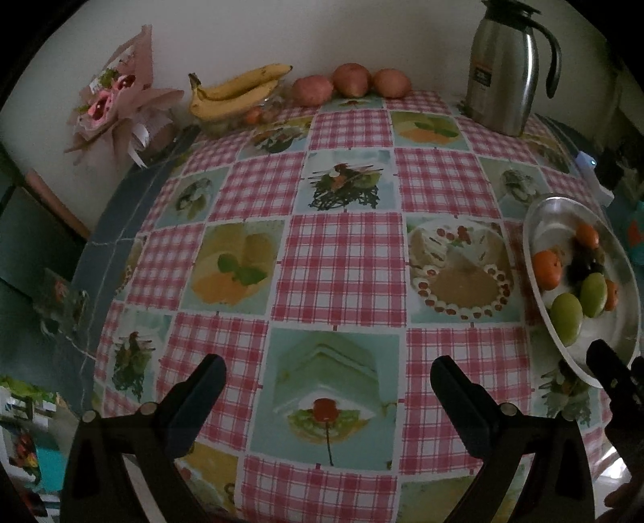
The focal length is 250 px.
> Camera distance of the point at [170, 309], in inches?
10.1 inches
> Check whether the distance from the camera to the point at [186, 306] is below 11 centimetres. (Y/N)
N
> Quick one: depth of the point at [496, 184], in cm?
25.2 centimetres
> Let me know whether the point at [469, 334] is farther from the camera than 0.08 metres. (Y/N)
Y
